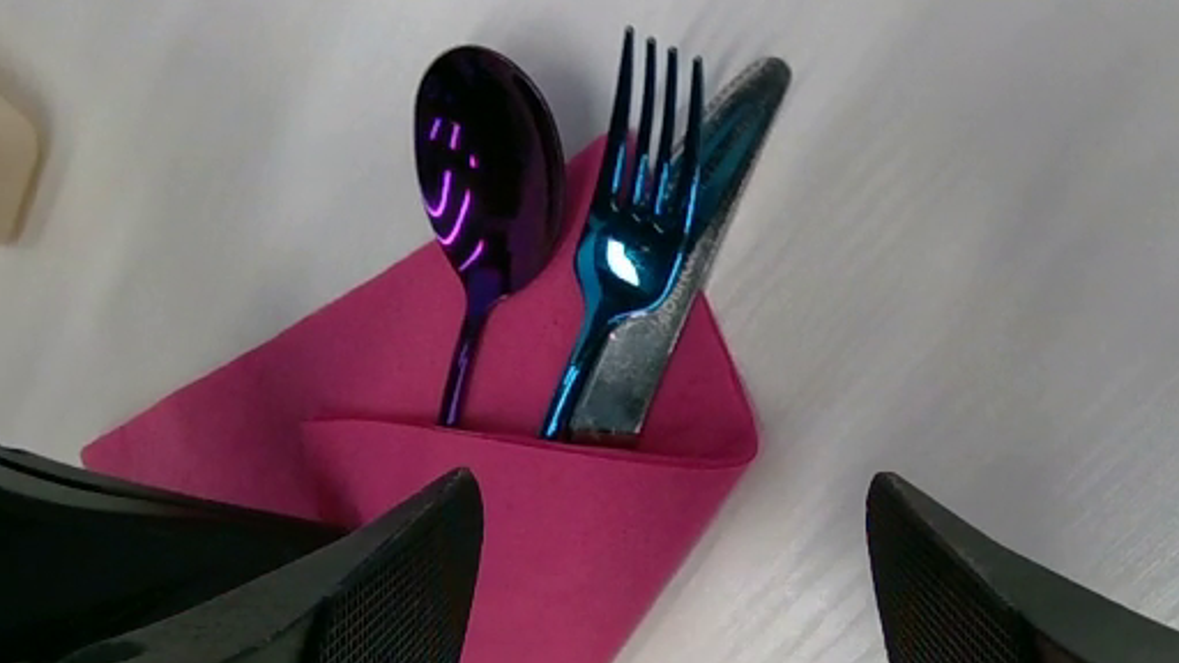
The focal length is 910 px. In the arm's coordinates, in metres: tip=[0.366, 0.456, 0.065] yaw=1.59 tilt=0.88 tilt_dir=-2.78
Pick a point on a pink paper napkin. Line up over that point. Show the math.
Pink paper napkin: pixel (316, 424)
Where the gripper would land: (751, 461)
Offset right in the image ≈ -0.120 m
Offset up in the image ≈ 0.002 m
Image right, in the arm's axes = (cos(yaw), sin(yaw)) = (cos(1.59), sin(1.59)) = (-0.019, 1.000)
Image up, in the arm's axes = (-sin(yaw), cos(yaw)) = (-1.000, -0.019)
Move = offset right × image right + offset up × image up = -0.120 × (-0.019, 1.000) + 0.002 × (-1.000, -0.019) = (0.000, -0.120) m
Goal = tip + move = (0.366, 0.456) + (0.000, -0.120) = (0.366, 0.336) m
Length of the move = √(0.000² + (-0.120)²) = 0.120 m
Lined up before moving (within 0.02 m)? 0.120 ≥ 0.02, so no
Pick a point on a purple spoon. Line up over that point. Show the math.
Purple spoon: pixel (489, 157)
Where the gripper would land: (751, 461)
Offset right in the image ≈ -0.047 m
Offset up in the image ≈ 0.062 m
Image right, in the arm's axes = (cos(yaw), sin(yaw)) = (cos(1.59), sin(1.59)) = (-0.019, 1.000)
Image up, in the arm's axes = (-sin(yaw), cos(yaw)) = (-1.000, -0.019)
Move = offset right × image right + offset up × image up = -0.047 × (-0.019, 1.000) + 0.062 × (-1.000, -0.019) = (-0.061, -0.048) m
Goal = tip + move = (0.366, 0.456) + (-0.061, -0.048) = (0.305, 0.408) m
Length of the move = √((-0.061)² + (-0.048)²) = 0.078 m
Lined up before moving (within 0.02 m)? 0.078 ≥ 0.02, so no
